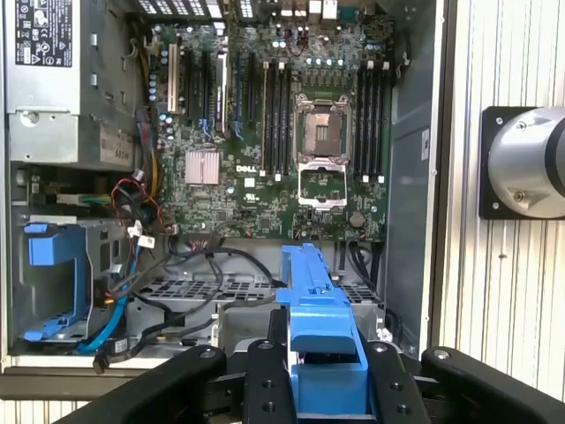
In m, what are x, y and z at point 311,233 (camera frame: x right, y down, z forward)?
(0.040, 0.023, 0.477)

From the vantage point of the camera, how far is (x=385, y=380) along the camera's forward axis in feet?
0.311

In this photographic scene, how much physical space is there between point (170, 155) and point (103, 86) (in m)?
0.125

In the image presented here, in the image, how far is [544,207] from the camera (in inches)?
17.86

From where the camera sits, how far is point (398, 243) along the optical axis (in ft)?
1.398

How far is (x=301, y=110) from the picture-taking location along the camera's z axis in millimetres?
465

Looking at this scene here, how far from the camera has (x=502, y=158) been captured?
18.75 inches

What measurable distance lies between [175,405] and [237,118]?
41.0 centimetres

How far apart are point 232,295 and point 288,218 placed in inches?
4.99

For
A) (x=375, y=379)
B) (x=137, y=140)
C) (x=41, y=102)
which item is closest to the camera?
(x=375, y=379)

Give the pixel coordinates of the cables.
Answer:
(161,306)

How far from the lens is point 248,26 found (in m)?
0.460

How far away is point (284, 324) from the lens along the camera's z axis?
133mm

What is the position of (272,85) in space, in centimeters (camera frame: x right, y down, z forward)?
(-1.3, -17.4, 46.1)

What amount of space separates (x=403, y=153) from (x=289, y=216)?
0.166 metres

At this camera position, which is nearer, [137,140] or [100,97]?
[100,97]

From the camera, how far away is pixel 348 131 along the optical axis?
18.44 inches

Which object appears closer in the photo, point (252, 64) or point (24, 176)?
point (24, 176)
